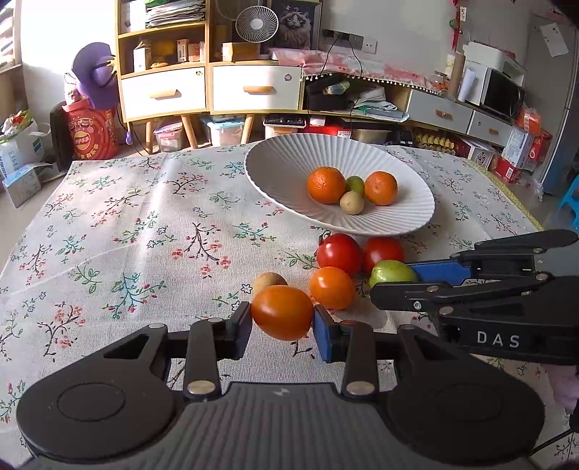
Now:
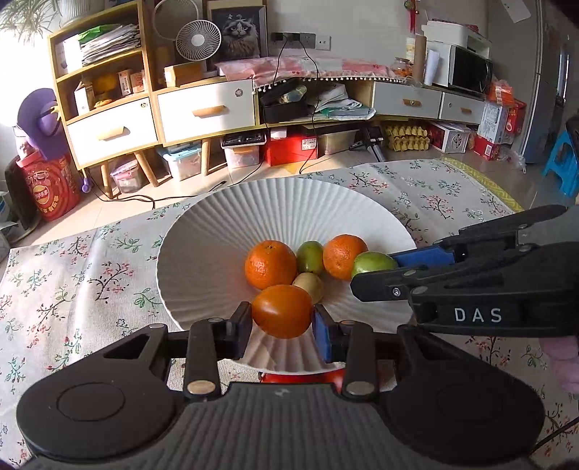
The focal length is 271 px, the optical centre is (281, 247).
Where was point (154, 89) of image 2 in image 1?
[210, 60]
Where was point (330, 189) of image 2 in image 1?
[370, 150]
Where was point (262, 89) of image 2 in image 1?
[310, 78]
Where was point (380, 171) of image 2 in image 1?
[407, 152]
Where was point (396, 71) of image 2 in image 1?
[433, 83]
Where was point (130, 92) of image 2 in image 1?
[186, 60]
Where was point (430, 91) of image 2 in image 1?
[462, 107]
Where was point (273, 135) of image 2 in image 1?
[313, 121]
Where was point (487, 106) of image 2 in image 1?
[514, 131]
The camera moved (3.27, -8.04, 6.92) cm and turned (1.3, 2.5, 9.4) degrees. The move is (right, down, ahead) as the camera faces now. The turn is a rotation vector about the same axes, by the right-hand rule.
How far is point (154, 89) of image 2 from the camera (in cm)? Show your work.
Match in image 1: (210, 60)
Lens distortion: too large to triangulate
Depth by eye ≈ 77.4 cm
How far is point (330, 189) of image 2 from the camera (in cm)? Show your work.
Match in image 1: (370, 150)
Lens distortion: too large to triangulate
Depth by eye ≈ 27.1 cm
